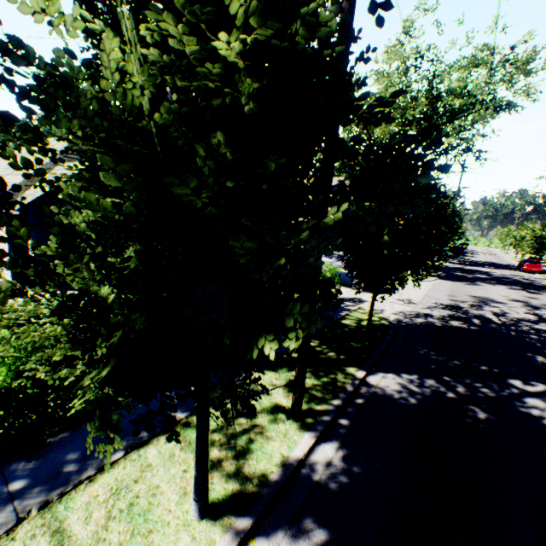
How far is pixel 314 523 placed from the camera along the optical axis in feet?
11.9

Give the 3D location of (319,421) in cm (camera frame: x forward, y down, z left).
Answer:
(529, 288, -90)

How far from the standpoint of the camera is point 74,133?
117 centimetres

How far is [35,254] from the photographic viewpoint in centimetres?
1090

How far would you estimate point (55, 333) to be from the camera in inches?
99.0

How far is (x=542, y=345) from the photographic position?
34.5ft

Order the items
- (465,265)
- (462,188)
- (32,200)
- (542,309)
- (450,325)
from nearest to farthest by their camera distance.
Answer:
(32,200), (450,325), (542,309), (462,188), (465,265)

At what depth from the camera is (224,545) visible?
3.19m

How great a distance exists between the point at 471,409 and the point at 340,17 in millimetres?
7831

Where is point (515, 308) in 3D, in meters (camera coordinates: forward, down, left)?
(15.84, 2.05, -14.08)

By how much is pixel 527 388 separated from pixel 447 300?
9.37 meters

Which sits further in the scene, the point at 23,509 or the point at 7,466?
the point at 7,466

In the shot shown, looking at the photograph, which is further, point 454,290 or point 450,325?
point 454,290

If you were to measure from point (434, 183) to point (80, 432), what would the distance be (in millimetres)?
10584

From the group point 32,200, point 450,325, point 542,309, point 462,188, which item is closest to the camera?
point 32,200

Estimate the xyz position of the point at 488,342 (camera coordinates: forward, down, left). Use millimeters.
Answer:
(10289, 2620, -8119)

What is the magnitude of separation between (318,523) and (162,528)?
198cm

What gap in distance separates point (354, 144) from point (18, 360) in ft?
16.5

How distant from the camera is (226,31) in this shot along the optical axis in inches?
63.1

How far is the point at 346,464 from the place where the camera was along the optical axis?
179 inches

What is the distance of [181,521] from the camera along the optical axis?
3.38m

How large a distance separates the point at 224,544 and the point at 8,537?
242cm

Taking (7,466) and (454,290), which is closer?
(7,466)
